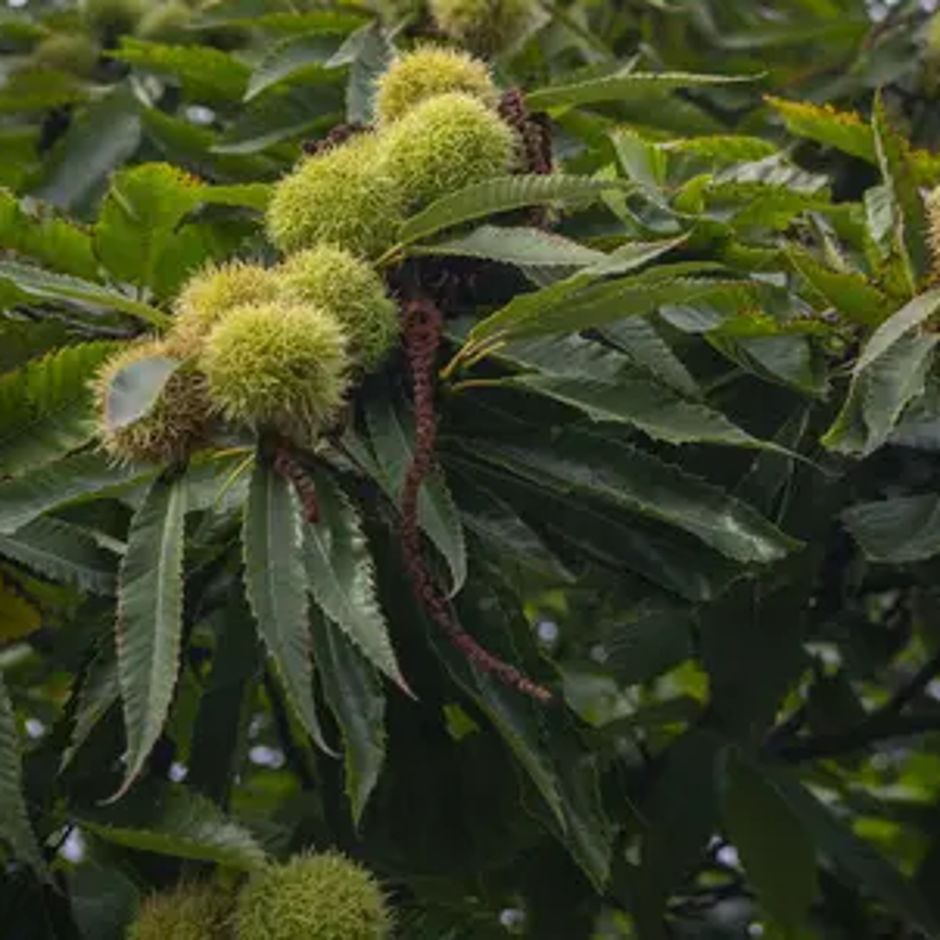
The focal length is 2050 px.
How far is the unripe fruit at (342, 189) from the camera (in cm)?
187.3
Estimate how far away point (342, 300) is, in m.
1.798
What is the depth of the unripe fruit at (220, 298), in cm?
178.4
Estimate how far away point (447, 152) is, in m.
1.902
